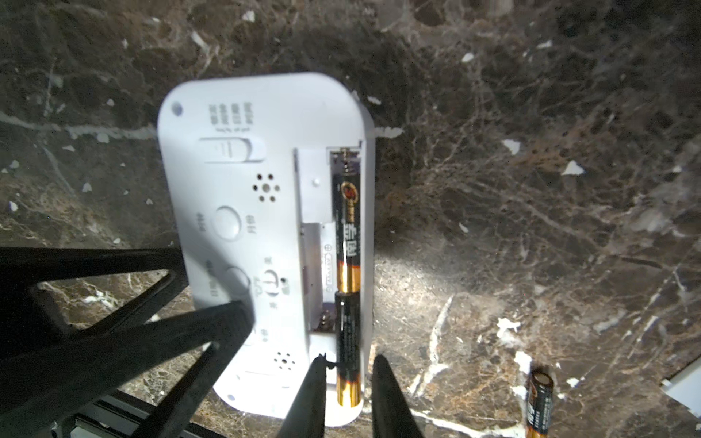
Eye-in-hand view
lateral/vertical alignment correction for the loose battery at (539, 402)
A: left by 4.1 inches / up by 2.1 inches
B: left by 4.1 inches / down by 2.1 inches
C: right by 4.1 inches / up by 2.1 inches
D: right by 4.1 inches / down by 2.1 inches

D

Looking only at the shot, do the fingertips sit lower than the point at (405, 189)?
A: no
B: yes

B

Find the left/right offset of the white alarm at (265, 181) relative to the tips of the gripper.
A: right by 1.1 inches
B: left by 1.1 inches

B

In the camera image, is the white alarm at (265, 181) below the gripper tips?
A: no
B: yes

A

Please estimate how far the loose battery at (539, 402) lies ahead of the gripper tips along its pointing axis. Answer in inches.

0.7 inches

